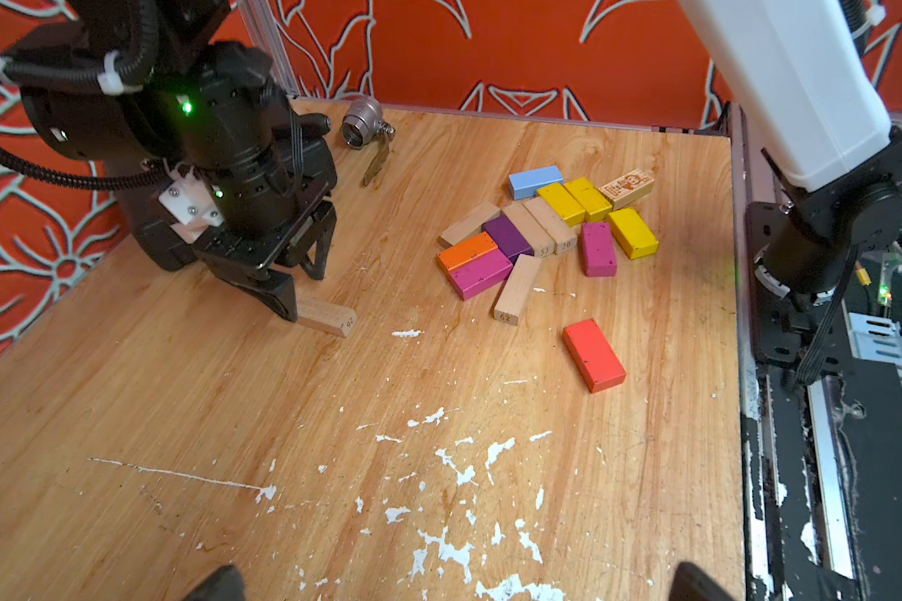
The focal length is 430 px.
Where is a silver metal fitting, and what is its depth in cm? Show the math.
Position in the image: (363, 122)
Opposite edges: (341, 134), (382, 114)
Size in pixels = sqrt((382 - 341)^2 + (134 - 114)^2) = 46 px
Physical size: about 6.4 cm
Depth = focal length * physical size / size in pixels = 430 * 6.4 / 46 = 59.8 cm
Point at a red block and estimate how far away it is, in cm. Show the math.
Position in the image: (594, 355)
Opposite edges: (577, 323), (610, 387)
Size in pixels = sqrt((610 - 577)^2 + (387 - 323)^2) = 72 px
Physical size: about 6.2 cm
Depth = focal length * physical size / size in pixels = 430 * 6.2 / 72 = 37.0 cm
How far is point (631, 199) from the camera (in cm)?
49.0
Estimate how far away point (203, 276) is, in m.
0.49
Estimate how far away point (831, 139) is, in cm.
28.3
